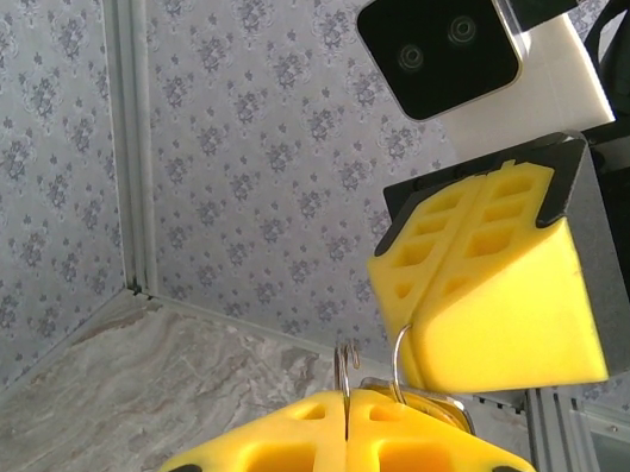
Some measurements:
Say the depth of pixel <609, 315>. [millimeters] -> 97 millimeters
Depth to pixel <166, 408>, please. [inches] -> 25.6 inches
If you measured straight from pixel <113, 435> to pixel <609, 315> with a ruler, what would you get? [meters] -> 0.646 meters
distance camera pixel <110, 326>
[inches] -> 30.5 inches
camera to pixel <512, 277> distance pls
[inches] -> 3.4 inches
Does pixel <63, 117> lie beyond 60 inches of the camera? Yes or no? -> No
